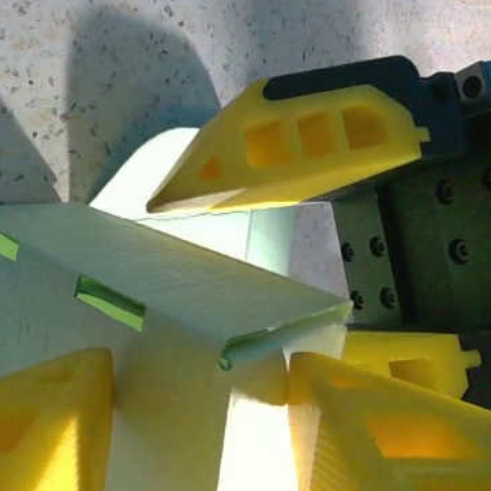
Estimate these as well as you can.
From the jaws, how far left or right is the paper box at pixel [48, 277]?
0.032 meters to the left

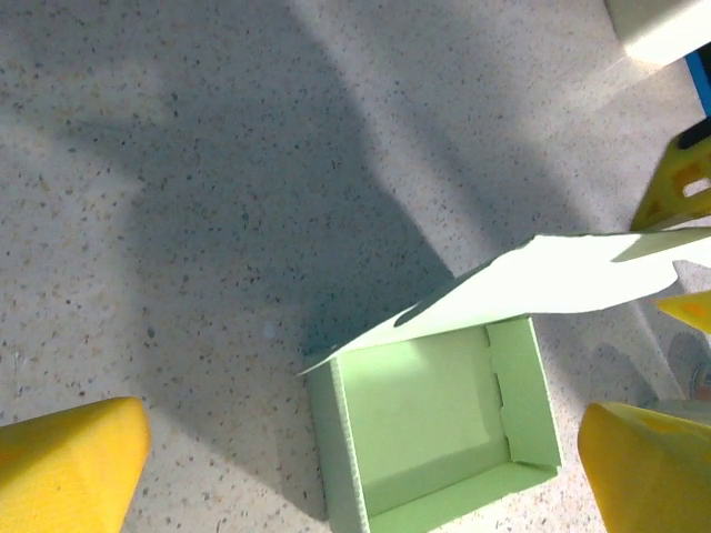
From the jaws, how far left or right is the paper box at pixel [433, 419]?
0.049 meters to the right

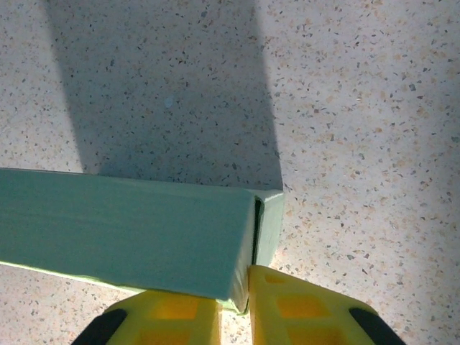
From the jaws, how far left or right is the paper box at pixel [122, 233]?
0.036 meters to the left

